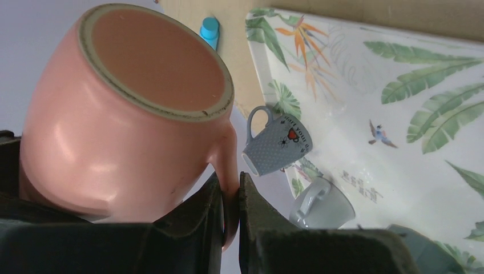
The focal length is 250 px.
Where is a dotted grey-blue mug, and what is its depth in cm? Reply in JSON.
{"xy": [278, 145], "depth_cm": 33.8}
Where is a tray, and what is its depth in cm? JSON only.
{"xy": [399, 114], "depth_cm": 19.8}
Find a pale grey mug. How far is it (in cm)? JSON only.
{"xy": [319, 202], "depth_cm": 35.8}
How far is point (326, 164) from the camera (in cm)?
35.2
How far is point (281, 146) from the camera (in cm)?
33.8
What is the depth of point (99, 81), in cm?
6.7
